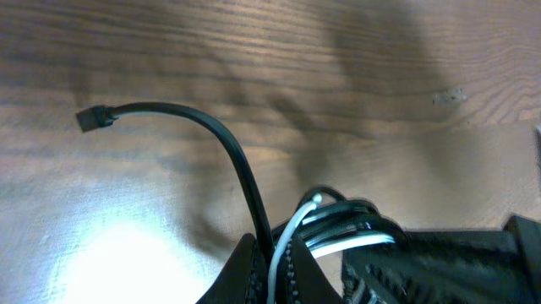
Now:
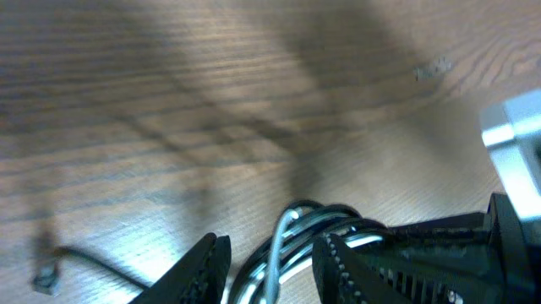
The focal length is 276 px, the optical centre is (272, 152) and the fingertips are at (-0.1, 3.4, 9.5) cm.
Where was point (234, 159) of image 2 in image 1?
[249, 140]
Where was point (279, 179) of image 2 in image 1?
[286, 170]
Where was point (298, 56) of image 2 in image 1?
[332, 52]
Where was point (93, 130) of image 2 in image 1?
[117, 78]
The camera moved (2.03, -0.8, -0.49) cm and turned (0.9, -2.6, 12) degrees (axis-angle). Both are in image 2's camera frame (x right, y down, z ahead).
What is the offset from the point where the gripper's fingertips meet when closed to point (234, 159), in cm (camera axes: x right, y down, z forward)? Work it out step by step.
Same point in image 1: (249, 140)
Lens distortion: small
Without the rotation = (249, 140) rotated by (-0.9, 2.6, -12) degrees = (260, 148)
Parallax in x = 260 − 234 = 26 px
Pixels from centre = 260 − 272 = -12 px
Depth = (focal length × move right − pixels from centre × move ahead) / parallax = (276 × 2.03 − (-12) × (-0.49)) / 26 = (560.28 − 5.88) / 26 = 554.4 / 26 = 21.3 cm
Right of the camera = (x − centre x) × depth / focal length = (234 − 272) × 21.3 / 276 = -2.9 cm
Down from the camera = (y − centre y) × depth / focal length = (159 − 152) × 21.3 / 276 = 0.5 cm
Offset = (right, down, depth) − fingertips = (-2.9, 0.5, 21.3) − (-0.1, 3.4, 9.5) = (-2.8, -2.9, 11.8) cm
Would the fingertips close on that exact spot? no
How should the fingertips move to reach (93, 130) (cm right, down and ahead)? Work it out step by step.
Same point in image 1: (117, 78)
Lens distortion: small
Without the rotation = (117, 78) rotated by (-0.9, 2.6, -12) degrees = (122, 116)
Parallax in x = 122 − 93 = 29 px
Pixels from centre = 122 − 272 = -150 px
Depth = (focal length × move right − pixels from centre × move ahead) / parallax = (276 × 2.03 − (-150) × (-0.49)) / 29 = (560.28 − 73.5) / 29 = 486.78 / 29 = 16.8 cm
Right of the camera ≈ -11.1 cm
Down from the camera ≈ -1.4 cm
Offset = (right, down, depth) − fingertips = (-11.1, -1.4, 16.8) − (-0.1, 3.4, 9.5) = (-11.0, -4.8, 7.3) cm
Would the fingertips close on that exact spot? no
